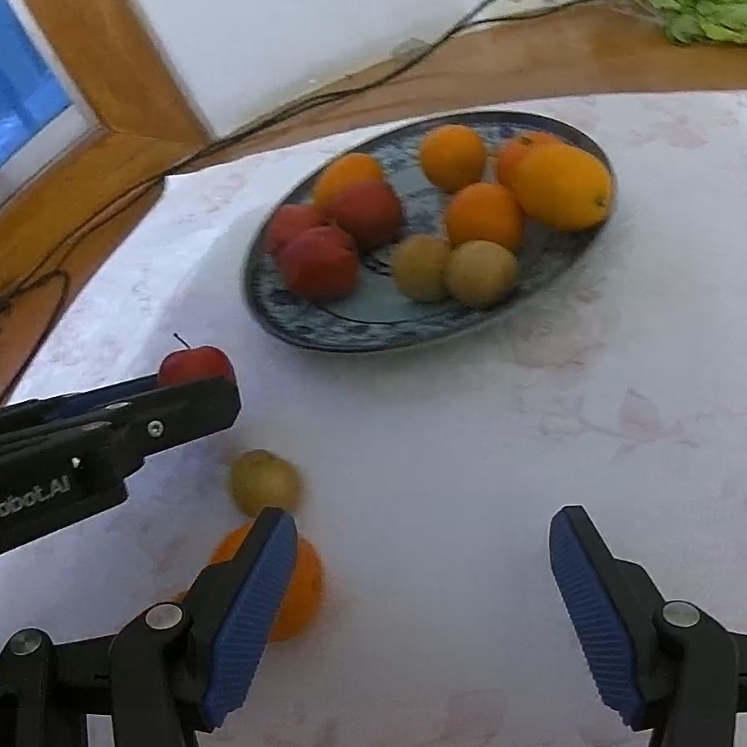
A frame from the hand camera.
### Can the hand, opened 4.8 cm, get around the small brownish-yellow fruit at [481, 269]?
Yes.

### Checking: how far is the small brownish-yellow fruit at [481, 269] from my camera right now?
16.8 cm.

### Report the depth value at the blue patterned plate at [376, 320].
19.9 cm.

### What's the depth to the largest orange at [303, 595]?
13.1 cm.

